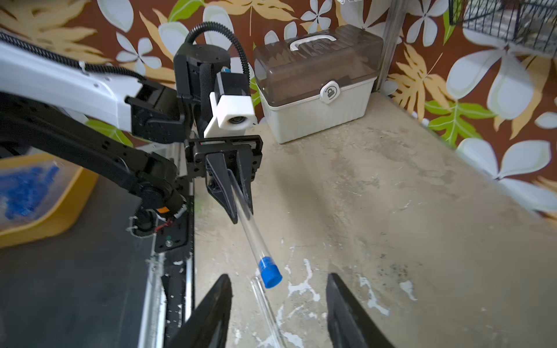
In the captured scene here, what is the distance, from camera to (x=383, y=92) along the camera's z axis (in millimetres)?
766

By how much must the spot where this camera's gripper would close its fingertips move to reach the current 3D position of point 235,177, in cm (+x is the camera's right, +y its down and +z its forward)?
(-5.5, -4.6, 15.5)

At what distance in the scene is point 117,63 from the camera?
50.2 cm

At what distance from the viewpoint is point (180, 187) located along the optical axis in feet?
1.75

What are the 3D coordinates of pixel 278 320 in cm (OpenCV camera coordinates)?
(0.2, 23.8, 33.7)

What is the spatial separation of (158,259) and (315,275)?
0.34 metres

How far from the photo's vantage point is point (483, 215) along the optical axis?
413 mm

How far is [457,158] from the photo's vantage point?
0.51 m

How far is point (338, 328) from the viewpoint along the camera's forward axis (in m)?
0.08

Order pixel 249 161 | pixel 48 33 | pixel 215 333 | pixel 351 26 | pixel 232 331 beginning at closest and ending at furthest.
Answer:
pixel 215 333 → pixel 249 161 → pixel 232 331 → pixel 48 33 → pixel 351 26

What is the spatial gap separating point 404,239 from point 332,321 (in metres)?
0.40

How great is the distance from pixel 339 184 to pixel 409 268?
0.21 m

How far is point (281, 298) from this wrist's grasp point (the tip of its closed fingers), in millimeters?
309

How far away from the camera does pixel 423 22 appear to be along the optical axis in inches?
21.85

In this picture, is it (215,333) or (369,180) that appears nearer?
(215,333)

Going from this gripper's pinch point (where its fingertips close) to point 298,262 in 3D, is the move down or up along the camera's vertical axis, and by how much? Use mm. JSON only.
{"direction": "down", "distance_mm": 116}

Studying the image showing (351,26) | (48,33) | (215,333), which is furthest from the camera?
(351,26)

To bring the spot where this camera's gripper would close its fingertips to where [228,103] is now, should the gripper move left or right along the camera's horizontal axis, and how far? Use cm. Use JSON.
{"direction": "left", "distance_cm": 4.7}

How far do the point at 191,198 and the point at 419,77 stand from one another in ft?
2.50

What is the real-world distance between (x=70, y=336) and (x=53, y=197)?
0.32 meters

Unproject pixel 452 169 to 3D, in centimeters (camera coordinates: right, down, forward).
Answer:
(44.4, -0.9, 49.3)

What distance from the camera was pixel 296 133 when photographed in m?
0.59

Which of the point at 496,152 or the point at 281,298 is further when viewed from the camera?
the point at 496,152

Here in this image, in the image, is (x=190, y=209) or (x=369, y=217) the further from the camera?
(x=190, y=209)

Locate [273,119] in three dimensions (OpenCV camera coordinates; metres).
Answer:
(-0.011, -0.140, 0.543)

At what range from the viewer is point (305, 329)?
0.33 m

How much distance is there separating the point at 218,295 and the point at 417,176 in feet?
1.84
